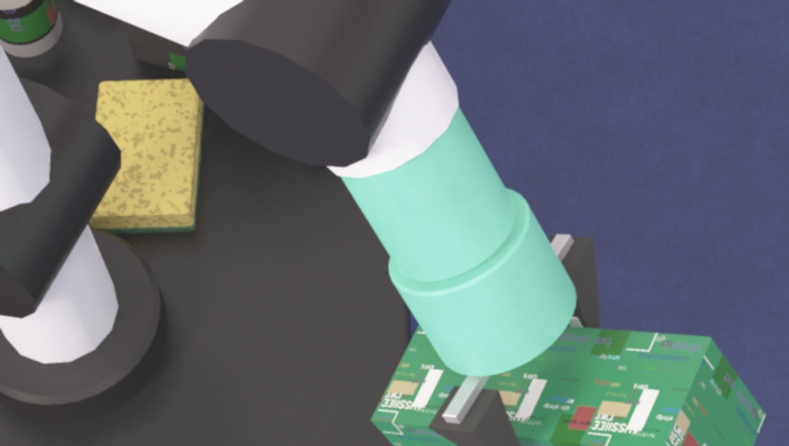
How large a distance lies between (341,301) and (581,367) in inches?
12.18

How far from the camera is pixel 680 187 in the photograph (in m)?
2.332

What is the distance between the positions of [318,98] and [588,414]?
25.3 cm

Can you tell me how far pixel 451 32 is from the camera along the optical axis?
96.45 inches

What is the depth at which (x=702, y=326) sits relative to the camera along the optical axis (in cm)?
225.3

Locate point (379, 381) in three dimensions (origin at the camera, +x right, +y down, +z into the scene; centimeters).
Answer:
(-1.0, 10.1, 149.1)

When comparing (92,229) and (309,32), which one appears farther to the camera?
(92,229)

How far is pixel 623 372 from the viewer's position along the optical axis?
1.226 m

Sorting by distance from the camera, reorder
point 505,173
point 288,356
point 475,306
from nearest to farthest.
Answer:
point 475,306, point 288,356, point 505,173

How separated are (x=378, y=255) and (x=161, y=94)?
0.189m

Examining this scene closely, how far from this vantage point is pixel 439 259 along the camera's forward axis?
3.834 feet

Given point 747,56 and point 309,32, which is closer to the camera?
point 309,32

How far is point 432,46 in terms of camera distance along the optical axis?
3.742 ft

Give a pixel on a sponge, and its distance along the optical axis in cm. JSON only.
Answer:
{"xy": [152, 155], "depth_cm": 156.0}

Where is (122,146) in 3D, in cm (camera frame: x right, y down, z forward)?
(-18.2, -5.1, 156.6)

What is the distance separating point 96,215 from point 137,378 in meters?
0.122

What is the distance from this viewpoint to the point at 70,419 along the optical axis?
4.887 feet

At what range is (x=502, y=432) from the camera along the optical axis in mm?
1222
